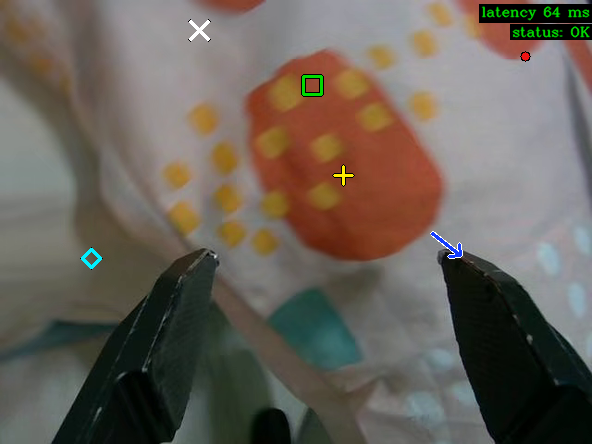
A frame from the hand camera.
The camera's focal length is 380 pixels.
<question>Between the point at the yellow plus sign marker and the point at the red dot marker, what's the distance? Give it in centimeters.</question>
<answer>9.8 cm.</answer>
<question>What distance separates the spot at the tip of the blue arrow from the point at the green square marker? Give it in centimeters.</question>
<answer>6.8 cm.</answer>
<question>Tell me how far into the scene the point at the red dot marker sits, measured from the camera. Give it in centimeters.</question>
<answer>15.1 cm.</answer>
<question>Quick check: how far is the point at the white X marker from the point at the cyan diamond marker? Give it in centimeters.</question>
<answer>11.6 cm.</answer>
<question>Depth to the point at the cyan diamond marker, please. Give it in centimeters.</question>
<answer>17.5 cm.</answer>
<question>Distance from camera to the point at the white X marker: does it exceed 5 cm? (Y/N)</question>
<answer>Y.</answer>
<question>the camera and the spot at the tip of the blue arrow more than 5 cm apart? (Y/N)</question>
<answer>Y.</answer>
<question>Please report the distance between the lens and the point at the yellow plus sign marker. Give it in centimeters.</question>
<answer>12.1 cm.</answer>
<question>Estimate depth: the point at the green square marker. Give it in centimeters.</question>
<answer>11.9 cm.</answer>
